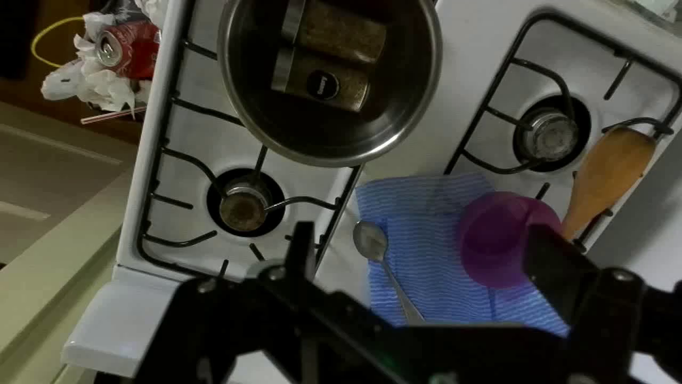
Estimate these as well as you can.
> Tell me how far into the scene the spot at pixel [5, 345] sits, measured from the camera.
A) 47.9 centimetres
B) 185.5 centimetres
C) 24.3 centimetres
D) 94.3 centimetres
A
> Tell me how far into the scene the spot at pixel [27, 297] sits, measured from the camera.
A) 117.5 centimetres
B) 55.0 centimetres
B
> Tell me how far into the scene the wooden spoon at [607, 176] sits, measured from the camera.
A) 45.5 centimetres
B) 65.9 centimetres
A
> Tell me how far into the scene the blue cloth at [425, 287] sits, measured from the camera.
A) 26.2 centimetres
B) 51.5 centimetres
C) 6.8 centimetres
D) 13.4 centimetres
B
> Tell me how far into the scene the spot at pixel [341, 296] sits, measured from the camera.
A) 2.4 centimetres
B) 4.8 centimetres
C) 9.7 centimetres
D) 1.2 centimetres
C
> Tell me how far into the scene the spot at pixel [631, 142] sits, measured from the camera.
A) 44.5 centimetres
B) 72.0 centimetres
A
